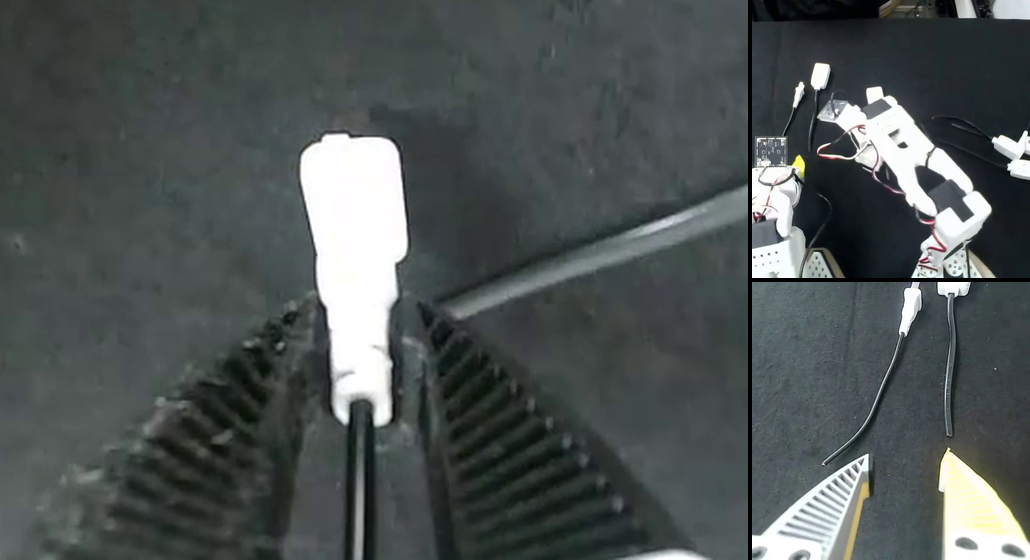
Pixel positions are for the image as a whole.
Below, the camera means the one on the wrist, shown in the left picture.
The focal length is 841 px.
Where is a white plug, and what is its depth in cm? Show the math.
Pixel: (353, 218)
Edge pixels: (346, 134), (377, 414)
Size in pixels = √((377 - 346)² + (414 - 134)²) = 282 px
Actual size ≈ 4.2 cm
Distance = focal length × actual size / size in pixels = 841 × 4.2 / 282 = 12.5 cm
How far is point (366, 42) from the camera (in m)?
0.13
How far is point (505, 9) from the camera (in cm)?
12.9
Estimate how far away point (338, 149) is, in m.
0.12
